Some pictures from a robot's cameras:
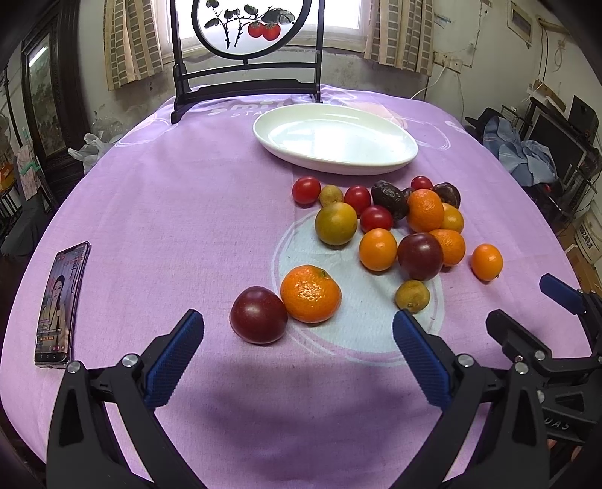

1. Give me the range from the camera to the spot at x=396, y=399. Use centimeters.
12.6 cm
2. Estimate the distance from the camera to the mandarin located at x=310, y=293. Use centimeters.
15.0 cm
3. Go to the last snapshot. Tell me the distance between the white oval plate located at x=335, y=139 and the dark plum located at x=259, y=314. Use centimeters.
31.4 cm
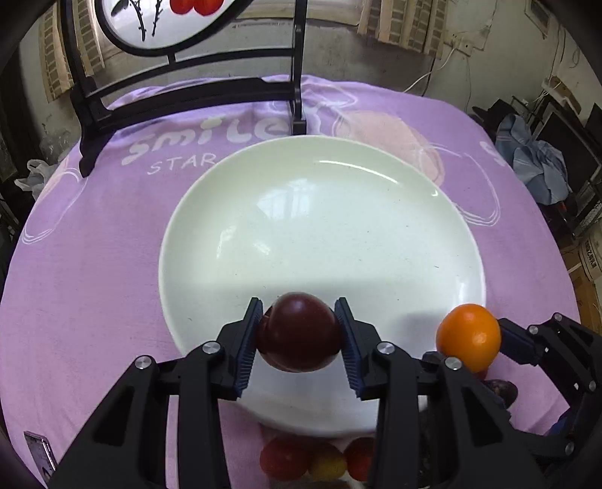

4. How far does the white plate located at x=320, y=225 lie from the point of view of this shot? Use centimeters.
19.7 cm
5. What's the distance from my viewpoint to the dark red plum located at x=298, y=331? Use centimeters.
8.9 cm
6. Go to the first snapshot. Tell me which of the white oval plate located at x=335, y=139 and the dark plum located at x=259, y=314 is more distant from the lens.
the white oval plate
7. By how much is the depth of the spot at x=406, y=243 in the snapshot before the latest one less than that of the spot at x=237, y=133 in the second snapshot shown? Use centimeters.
9.5 cm
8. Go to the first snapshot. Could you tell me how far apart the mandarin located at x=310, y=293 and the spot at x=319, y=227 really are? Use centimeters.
7.1 cm
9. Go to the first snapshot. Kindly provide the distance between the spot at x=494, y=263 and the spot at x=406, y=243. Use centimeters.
11.3 cm
